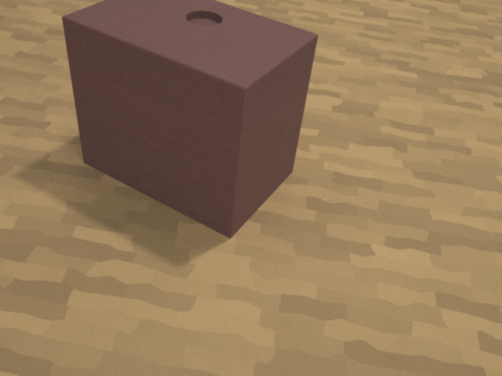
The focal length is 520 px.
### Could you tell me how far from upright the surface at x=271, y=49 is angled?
about 90°

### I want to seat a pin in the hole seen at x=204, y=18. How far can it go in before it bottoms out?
about 4 mm

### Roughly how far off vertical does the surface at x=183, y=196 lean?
about 0°

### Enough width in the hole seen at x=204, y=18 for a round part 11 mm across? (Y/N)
Y

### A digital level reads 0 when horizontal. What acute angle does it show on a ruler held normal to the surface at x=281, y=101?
about 0°

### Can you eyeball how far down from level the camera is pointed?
about 41°

